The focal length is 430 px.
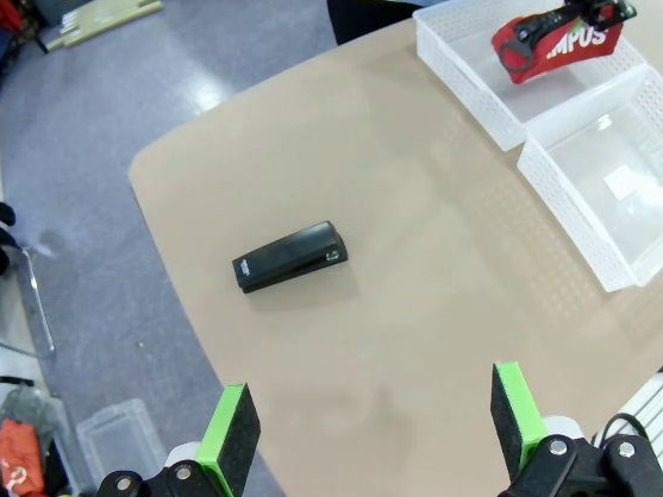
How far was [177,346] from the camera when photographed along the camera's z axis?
4.485 feet

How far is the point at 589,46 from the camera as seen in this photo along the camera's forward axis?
0.474m

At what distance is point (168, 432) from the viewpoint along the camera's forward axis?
127.0 cm

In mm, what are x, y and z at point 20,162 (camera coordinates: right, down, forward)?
(-1523, -435, 1702)

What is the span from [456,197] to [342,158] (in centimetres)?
14.4

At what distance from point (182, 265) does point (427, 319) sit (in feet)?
0.928

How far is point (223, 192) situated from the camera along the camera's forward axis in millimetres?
510

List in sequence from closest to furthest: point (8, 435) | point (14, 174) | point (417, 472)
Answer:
1. point (417, 472)
2. point (8, 435)
3. point (14, 174)

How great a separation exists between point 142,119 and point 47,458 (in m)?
1.403

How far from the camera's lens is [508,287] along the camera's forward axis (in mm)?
450

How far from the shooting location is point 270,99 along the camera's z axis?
1.811 ft

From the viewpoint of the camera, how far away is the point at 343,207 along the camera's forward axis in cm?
49.2

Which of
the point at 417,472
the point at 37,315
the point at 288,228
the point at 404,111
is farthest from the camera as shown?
the point at 37,315

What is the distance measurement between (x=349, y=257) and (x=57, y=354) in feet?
4.743

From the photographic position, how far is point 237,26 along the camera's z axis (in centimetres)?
185.8

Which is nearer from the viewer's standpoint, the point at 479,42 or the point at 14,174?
the point at 479,42

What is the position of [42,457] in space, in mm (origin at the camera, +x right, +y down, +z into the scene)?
(-951, 671, 1064)

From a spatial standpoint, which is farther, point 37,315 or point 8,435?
point 37,315

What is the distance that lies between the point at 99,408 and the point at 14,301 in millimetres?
620

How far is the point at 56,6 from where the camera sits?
193.9 cm

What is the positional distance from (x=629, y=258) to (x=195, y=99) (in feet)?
5.648

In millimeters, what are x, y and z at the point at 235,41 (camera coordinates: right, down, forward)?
(-451, -971, 1826)

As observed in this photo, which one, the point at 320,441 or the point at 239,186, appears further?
the point at 239,186
